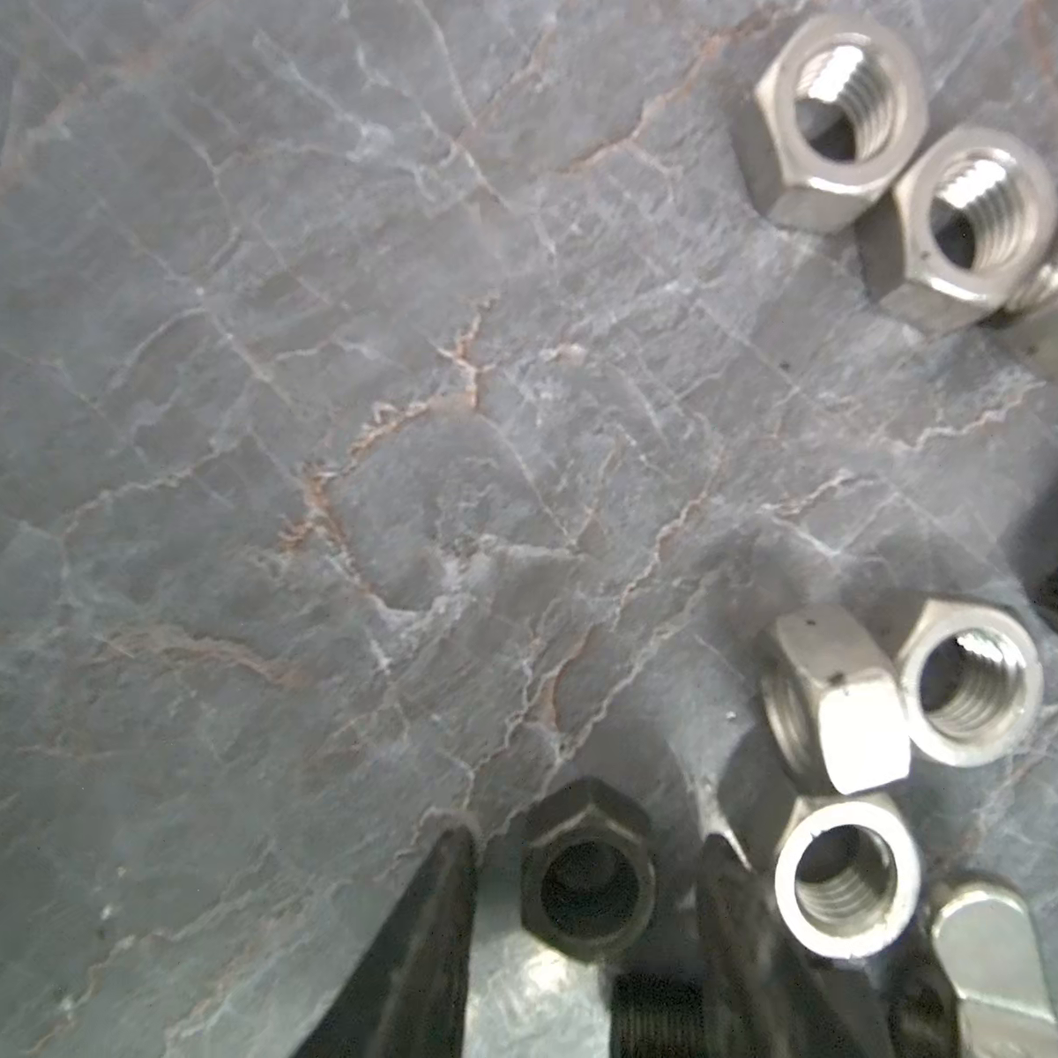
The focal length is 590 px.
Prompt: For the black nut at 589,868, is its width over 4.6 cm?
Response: no

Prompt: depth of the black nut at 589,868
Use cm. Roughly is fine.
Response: 9

